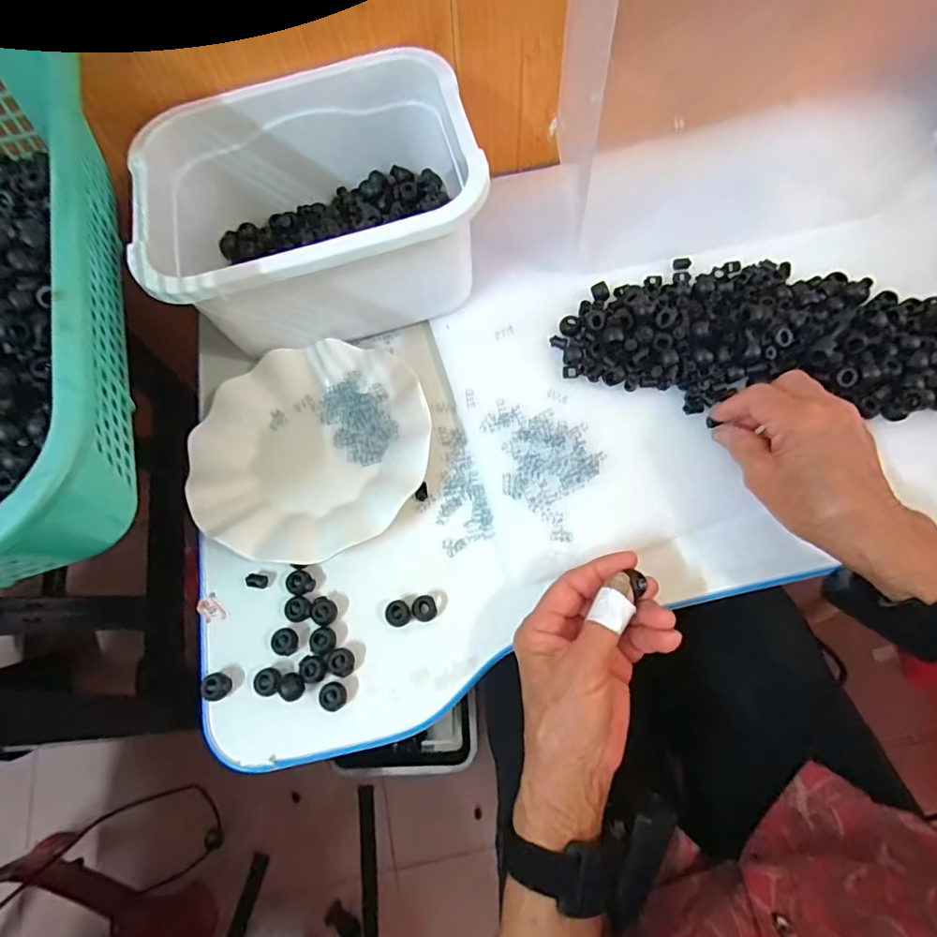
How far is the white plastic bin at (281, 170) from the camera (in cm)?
43.4
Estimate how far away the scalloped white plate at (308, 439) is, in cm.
41.4
